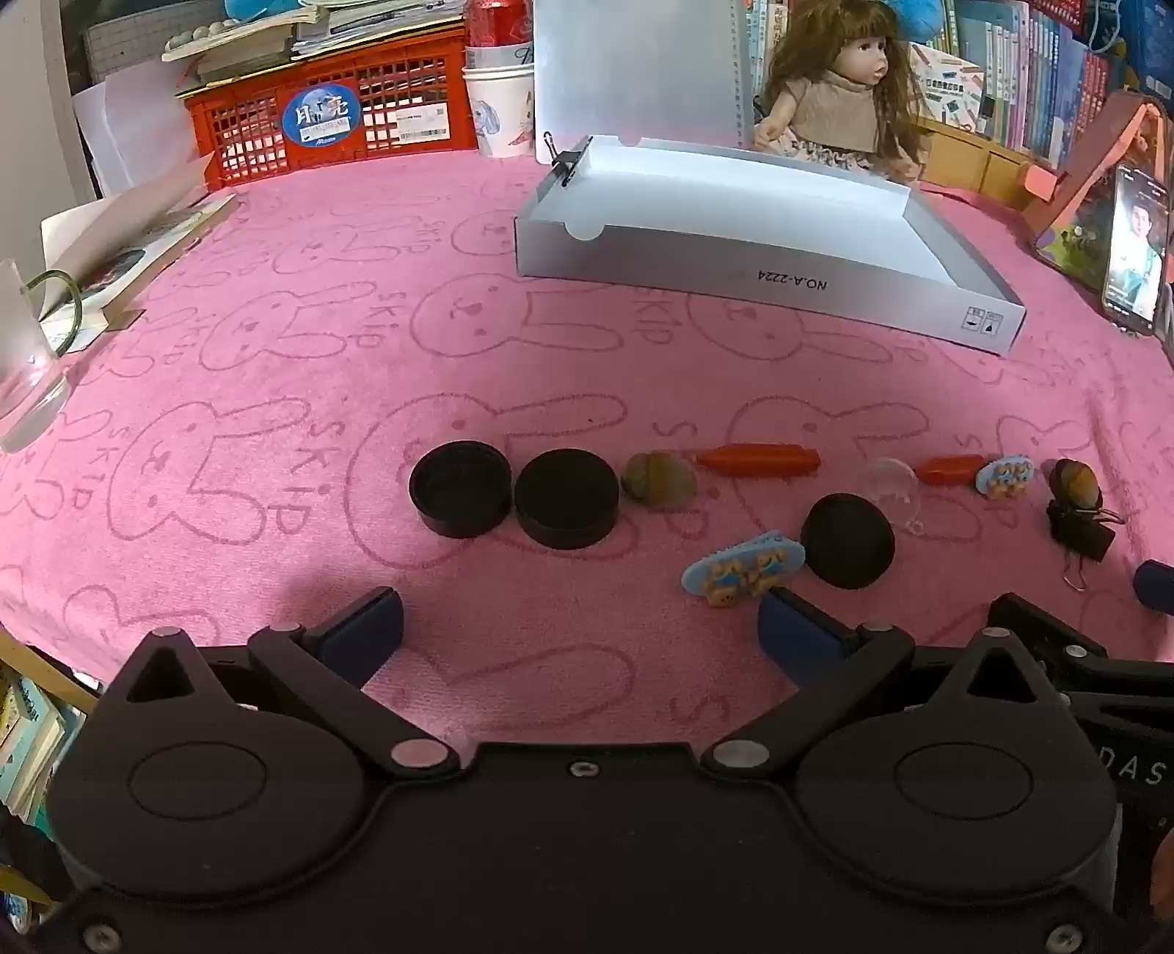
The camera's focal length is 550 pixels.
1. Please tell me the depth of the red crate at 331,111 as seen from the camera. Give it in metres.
In this image, the depth of the red crate at 331,111 is roughly 0.485 m.
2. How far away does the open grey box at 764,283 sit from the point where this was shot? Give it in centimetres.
The open grey box at 764,283 appears at a camera distance of 26.4 cm.
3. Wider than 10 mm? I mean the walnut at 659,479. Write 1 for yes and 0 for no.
1
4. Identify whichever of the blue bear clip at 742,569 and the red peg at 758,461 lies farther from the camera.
Between the blue bear clip at 742,569 and the red peg at 758,461, the greater distance from the camera belongs to the red peg.
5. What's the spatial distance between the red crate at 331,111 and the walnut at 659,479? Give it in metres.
Taking depth into account, the red crate at 331,111 and the walnut at 659,479 are 0.601 m apart.
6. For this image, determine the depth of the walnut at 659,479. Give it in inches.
From where the picture was taken, the walnut at 659,479 is about 6.9 in away.
